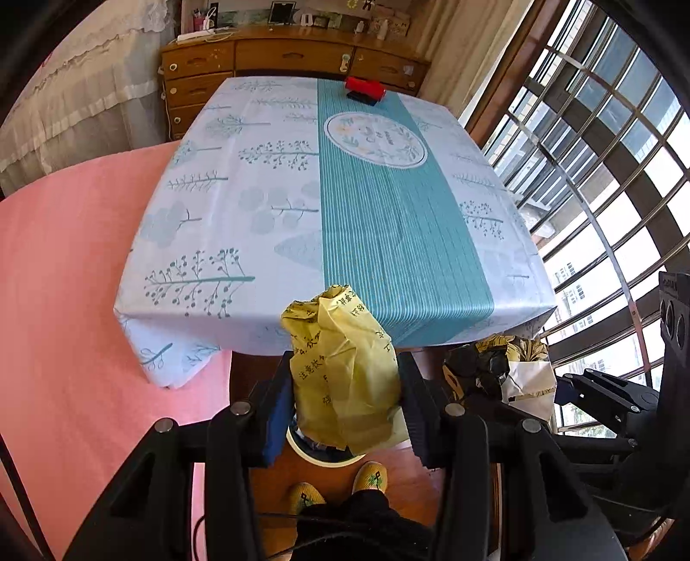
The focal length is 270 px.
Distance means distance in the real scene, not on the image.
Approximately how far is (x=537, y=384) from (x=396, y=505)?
36.12 inches

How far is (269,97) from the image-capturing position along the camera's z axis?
1.478ft

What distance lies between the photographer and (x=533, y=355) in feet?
0.436

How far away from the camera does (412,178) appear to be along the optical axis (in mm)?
399

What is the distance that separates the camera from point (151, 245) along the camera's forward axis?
0.827 feet

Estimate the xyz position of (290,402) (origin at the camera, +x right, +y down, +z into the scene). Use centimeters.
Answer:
(-2.1, 4.3, 9.5)

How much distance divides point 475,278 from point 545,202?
1855mm

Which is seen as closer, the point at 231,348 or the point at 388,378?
the point at 388,378

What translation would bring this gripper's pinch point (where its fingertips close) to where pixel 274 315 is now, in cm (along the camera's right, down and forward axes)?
(-6.8, -1.1, 12.5)

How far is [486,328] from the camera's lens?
382mm

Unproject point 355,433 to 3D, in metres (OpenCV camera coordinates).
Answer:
(0.004, 0.055, 0.093)

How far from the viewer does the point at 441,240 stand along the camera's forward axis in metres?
0.349

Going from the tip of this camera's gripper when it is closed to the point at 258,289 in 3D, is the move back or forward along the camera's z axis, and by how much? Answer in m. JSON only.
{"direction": "forward", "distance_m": 0.130}

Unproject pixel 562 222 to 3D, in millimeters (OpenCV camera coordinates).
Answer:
(1765, -560, 1549)

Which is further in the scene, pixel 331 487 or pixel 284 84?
pixel 331 487

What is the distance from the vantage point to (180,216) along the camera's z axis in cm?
27.7

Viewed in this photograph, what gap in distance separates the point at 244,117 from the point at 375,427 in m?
0.528

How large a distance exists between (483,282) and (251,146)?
406 millimetres

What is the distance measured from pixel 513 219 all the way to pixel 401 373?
0.483 meters

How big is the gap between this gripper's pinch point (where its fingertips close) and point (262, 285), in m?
0.163

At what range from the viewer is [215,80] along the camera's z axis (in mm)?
762

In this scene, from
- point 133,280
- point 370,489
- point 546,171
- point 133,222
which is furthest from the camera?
point 546,171

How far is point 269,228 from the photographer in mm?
296

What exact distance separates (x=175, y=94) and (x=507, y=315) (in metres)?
1.418

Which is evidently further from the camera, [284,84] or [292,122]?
[284,84]

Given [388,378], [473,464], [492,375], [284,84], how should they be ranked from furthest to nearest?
[284,84], [492,375], [388,378], [473,464]

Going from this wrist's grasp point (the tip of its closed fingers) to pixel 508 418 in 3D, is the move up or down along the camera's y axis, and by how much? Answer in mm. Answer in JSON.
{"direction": "down", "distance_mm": 30}
